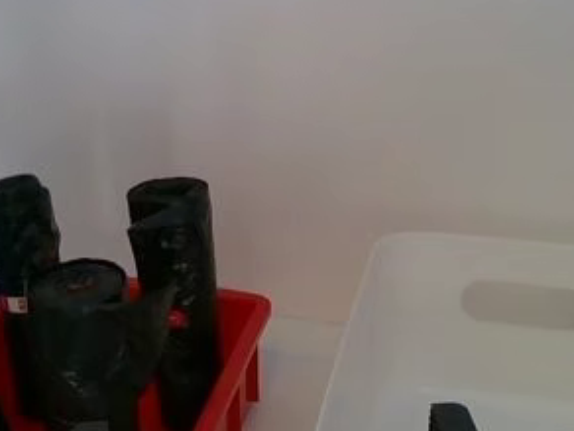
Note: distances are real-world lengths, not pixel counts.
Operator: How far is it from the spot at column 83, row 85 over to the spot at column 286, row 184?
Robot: 17.3 centimetres
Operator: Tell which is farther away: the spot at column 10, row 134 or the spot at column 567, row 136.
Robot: the spot at column 10, row 134
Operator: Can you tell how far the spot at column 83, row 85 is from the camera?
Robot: 58.6 centimetres
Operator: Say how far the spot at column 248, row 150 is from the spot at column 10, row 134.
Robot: 20.1 centimetres
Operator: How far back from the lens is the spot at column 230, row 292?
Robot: 52.0 centimetres
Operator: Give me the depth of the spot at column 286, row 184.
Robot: 58.2 centimetres
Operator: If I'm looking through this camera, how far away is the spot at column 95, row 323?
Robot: 32.6 centimetres
